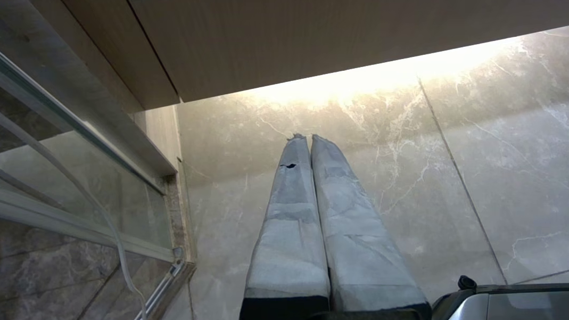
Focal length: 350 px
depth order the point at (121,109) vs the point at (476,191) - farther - the point at (476,191)
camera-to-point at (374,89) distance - 31.2 inches
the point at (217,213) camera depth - 27.0 inches
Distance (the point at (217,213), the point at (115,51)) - 14.5 inches
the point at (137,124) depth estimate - 18.9 inches
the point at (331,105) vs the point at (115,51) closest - the point at (115,51)
